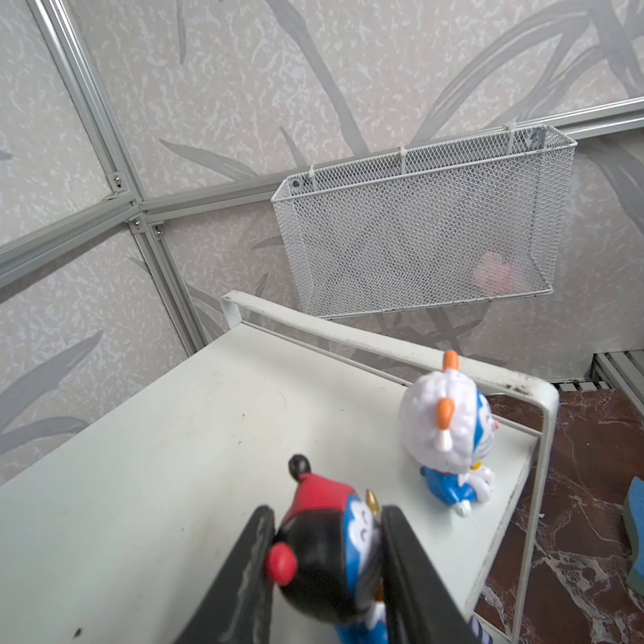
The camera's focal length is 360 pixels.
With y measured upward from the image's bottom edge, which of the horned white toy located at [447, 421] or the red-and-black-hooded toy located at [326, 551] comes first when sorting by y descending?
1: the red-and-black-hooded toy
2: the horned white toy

2: the horned white toy

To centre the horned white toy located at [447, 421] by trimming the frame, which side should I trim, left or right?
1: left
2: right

1: left

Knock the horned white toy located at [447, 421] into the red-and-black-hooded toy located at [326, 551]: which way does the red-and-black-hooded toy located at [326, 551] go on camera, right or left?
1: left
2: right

1: left

